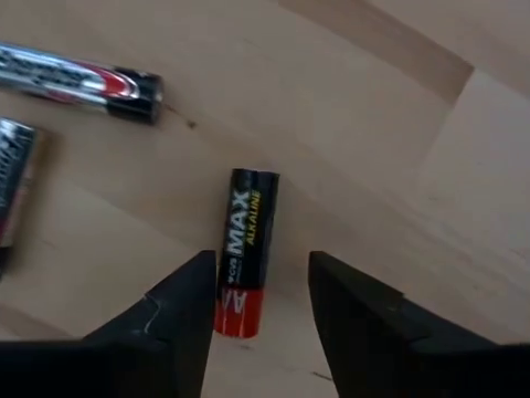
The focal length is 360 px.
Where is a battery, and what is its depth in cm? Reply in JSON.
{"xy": [118, 90], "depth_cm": 9.8}
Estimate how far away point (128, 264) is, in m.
0.11
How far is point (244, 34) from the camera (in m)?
0.11
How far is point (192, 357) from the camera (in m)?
0.07
